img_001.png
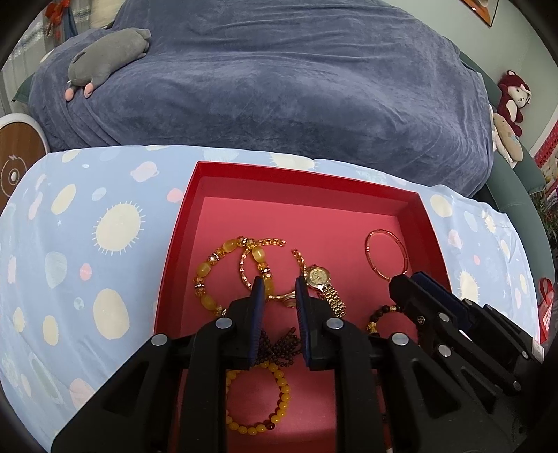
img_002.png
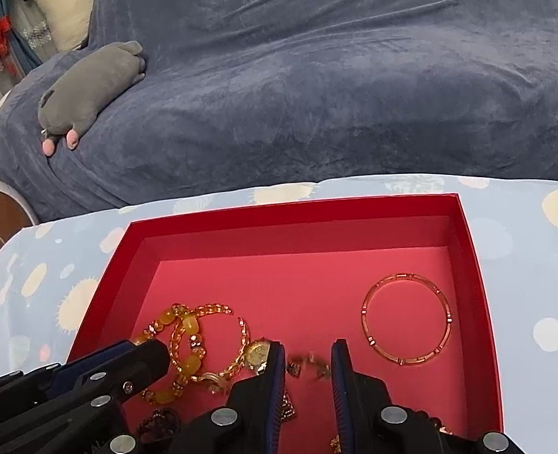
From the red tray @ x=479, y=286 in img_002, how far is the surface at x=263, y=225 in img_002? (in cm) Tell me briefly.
Around 14.3 cm, point to point.

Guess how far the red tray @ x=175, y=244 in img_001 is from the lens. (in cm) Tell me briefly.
Somewhere near 13.9 cm.

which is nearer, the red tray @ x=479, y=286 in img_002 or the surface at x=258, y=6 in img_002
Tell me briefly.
The red tray @ x=479, y=286 in img_002, I think.

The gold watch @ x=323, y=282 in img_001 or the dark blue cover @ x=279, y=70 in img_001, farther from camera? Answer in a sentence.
The dark blue cover is the more distant one.

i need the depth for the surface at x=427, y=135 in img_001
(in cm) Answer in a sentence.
The surface at x=427, y=135 in img_001 sits about 61.4 cm away.

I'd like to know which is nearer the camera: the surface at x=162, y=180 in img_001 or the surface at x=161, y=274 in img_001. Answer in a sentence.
The nearer one is the surface at x=161, y=274 in img_001.

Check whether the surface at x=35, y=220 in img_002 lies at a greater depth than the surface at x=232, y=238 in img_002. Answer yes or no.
yes

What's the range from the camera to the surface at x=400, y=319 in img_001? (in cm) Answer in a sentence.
It's roughly 17.5 cm from the lens.

